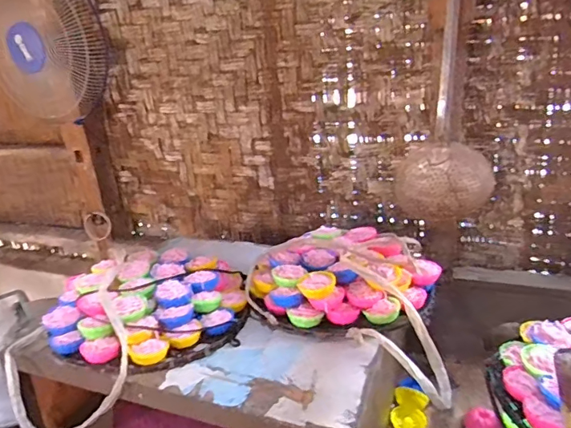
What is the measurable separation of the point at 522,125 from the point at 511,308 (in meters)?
0.399

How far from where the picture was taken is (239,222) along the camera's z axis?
1373mm

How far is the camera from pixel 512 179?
42.61 inches

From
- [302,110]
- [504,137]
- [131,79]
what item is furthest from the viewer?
[131,79]

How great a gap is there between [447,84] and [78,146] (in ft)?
3.311

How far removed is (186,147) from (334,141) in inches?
16.86

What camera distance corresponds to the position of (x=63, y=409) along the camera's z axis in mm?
886

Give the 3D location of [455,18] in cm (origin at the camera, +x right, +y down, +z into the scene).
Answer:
(30.2, -34.7, 86.1)

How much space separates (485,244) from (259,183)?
0.585 m

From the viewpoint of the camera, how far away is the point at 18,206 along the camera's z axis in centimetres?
164.0

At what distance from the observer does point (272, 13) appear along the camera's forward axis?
112.1cm

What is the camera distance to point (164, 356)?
72.2 centimetres

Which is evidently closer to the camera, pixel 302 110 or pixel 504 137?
pixel 504 137

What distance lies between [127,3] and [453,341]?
1.164m

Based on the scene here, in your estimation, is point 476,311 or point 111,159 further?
point 111,159

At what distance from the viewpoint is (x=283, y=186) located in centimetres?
127.8

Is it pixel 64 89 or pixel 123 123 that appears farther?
pixel 123 123

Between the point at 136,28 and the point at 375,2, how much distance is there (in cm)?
63.1

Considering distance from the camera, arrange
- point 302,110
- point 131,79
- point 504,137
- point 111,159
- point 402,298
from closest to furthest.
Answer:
point 402,298 → point 504,137 → point 302,110 → point 131,79 → point 111,159

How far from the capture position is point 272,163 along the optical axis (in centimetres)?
125.7

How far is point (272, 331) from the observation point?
79.1 cm

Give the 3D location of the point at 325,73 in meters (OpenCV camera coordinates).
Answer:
(0.094, -0.331, 1.121)

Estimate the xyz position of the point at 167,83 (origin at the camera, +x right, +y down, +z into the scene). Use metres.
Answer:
(-0.323, -0.355, 1.272)
